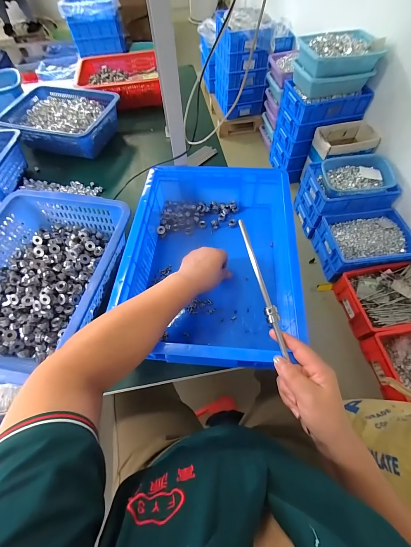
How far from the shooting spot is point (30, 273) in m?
0.46

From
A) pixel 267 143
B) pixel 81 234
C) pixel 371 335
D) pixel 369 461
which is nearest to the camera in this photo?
pixel 369 461

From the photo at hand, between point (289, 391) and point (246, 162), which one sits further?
point (246, 162)

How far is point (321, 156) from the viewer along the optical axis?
1.44 metres

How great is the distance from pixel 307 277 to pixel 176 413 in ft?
3.71

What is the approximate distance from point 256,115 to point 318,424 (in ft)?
7.65

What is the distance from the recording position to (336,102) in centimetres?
140.0

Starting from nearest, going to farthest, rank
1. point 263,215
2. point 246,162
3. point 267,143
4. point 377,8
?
1. point 263,215
2. point 377,8
3. point 267,143
4. point 246,162

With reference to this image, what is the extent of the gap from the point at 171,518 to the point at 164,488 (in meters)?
0.04

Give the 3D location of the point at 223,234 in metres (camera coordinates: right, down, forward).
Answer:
(0.041, -0.093, 0.568)

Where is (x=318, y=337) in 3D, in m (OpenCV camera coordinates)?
(0.605, 0.344, 1.289)

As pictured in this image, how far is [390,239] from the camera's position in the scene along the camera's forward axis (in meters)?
1.31

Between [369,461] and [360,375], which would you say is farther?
[360,375]

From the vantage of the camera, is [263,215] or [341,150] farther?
[341,150]

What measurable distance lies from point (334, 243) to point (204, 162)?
87.6cm

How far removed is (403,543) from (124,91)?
1.12m

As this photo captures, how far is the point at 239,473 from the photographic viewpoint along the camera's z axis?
22.3 centimetres

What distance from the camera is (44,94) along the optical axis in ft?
2.56

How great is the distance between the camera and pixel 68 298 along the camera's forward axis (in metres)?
0.46

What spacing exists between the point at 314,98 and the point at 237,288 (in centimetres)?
143.1

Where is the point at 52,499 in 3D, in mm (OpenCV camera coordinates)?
(-105, 155, 165)

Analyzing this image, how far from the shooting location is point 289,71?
1.50 m

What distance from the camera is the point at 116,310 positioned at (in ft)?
1.04
